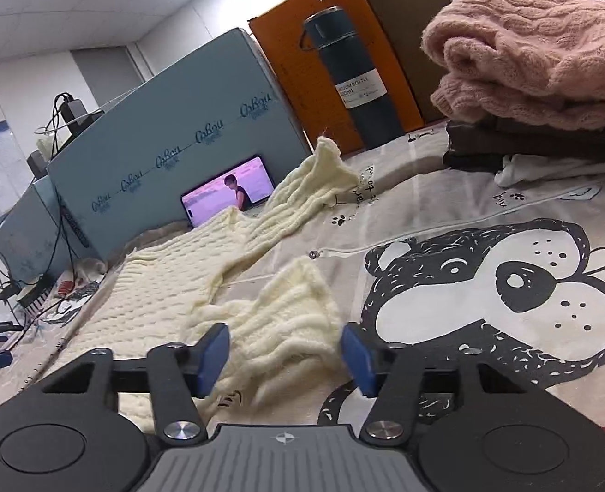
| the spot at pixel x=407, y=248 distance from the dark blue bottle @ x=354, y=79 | 30.6 cm |
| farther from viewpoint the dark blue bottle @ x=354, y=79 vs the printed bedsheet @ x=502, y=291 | The dark blue bottle |
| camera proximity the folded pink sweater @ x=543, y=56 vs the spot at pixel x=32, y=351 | The folded pink sweater @ x=543, y=56 |
